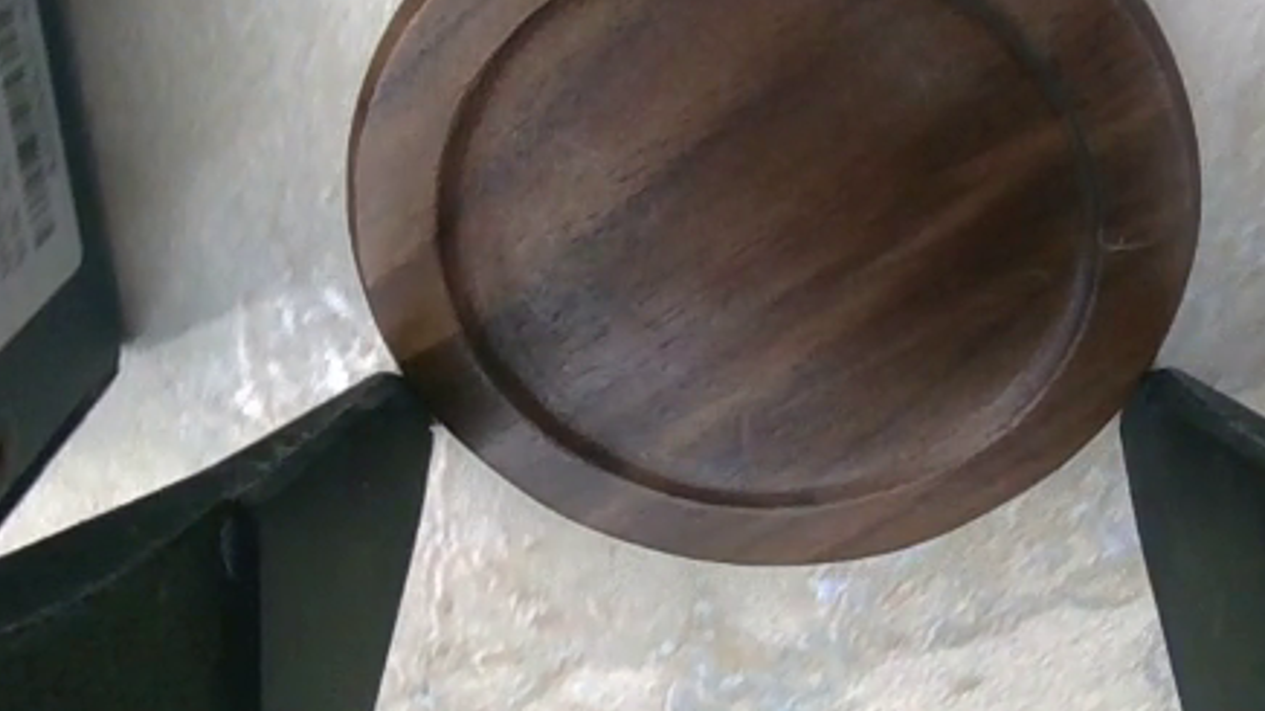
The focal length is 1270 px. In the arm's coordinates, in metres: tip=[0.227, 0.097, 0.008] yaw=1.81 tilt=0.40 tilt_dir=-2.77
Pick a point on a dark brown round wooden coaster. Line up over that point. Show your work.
Dark brown round wooden coaster: pixel (779, 178)
Where the gripper would land: (775, 393)
Gap right in the picture ≈ 0.000 m
Gap up in the picture ≈ 0.031 m
Picture right, in the arm's axes = (cos(yaw), sin(yaw)) = (cos(1.81), sin(1.81)) = (-0.237, 0.972)
Picture up, in the arm's axes = (-sin(yaw), cos(yaw)) = (-0.972, -0.237)
Move = gap right × picture right + gap up × picture up = 0.000 × (-0.237, 0.972) + 0.031 × (-0.972, -0.237) = (-0.030, -0.007) m
Target = tip + move = (0.227, 0.097) + (-0.030, -0.007) = (0.197, 0.090) m
Distance to move = √((-0.030)² + (-0.007)²) = 0.031 m
Lined up to begin with (within 0.02 m)? 0.031 ≥ 0.02, so no
